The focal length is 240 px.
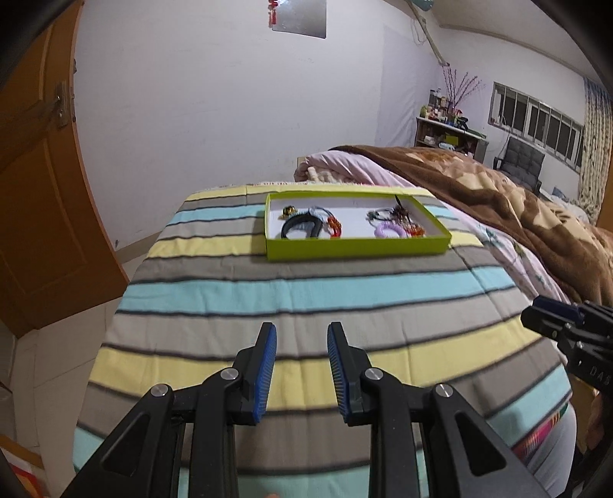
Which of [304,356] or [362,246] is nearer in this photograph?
[304,356]

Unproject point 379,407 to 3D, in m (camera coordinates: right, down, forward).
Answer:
(0.023, 0.043, 0.061)

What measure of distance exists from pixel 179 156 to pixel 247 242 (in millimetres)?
1040

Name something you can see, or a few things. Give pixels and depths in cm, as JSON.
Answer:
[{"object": "striped cloth", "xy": [306, 291], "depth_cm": 26.5}]

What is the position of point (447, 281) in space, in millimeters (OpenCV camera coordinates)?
(198, 19, 282)

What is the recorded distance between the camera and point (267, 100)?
1.096 meters

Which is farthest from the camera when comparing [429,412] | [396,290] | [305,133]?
[305,133]

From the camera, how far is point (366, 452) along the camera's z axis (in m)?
0.134

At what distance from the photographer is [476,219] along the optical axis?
21.57 inches

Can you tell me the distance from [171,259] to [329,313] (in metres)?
0.231

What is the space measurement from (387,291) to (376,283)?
1.8cm

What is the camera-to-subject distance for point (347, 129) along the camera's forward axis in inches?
60.35

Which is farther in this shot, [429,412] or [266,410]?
[266,410]

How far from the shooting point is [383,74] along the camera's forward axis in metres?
1.372

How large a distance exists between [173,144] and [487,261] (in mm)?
1330

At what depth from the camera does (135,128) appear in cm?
77.6

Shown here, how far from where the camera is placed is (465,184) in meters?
0.677

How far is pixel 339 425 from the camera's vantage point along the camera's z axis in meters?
0.154
